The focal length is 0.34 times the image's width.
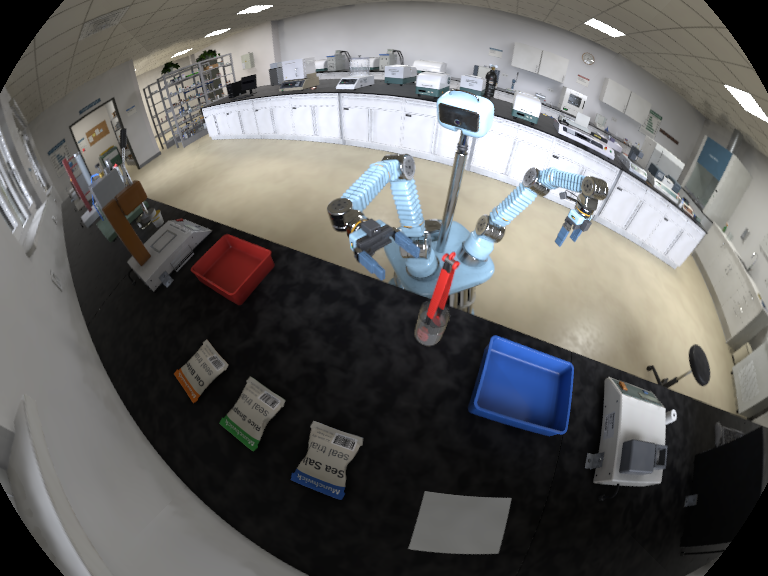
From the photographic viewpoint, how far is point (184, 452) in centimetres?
40.8

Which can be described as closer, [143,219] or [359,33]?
[143,219]

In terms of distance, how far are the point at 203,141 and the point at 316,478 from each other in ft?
22.392

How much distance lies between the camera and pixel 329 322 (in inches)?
25.88

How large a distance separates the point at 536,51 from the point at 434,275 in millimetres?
6052

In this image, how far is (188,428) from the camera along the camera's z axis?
17.66 inches

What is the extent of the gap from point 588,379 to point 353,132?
12.215ft

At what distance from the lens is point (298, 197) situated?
251.7 cm

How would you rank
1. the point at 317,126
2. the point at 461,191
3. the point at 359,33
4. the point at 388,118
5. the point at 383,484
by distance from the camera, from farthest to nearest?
the point at 359,33 > the point at 317,126 > the point at 388,118 > the point at 461,191 > the point at 383,484

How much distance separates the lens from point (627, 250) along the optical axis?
2246 mm

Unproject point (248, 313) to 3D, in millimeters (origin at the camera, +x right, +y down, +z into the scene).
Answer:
(-384, 72, 665)

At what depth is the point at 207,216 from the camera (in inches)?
93.61

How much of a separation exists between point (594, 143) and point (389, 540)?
3.620m

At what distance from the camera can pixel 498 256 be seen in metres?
2.031

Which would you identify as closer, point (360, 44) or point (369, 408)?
point (369, 408)

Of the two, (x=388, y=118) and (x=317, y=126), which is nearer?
(x=388, y=118)

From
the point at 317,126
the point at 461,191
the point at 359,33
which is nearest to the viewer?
the point at 461,191

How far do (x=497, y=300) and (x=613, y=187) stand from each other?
2380mm

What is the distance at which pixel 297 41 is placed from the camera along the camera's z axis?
4910 mm

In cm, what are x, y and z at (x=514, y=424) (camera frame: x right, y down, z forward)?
(29.1, 30.4, 47.2)

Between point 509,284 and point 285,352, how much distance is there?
68.97 inches

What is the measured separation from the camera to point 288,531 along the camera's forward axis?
1.112 feet

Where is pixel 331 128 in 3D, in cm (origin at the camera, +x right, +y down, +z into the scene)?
(-76.4, -232.2, 323.5)
